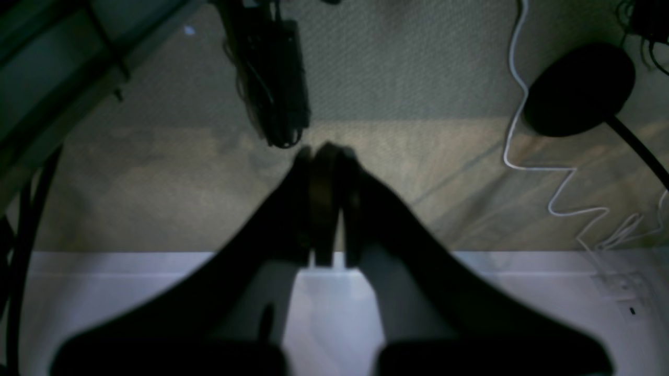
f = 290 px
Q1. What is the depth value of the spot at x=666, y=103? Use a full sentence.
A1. In this image, the depth of the spot at x=666, y=103 is roughly 343 mm.

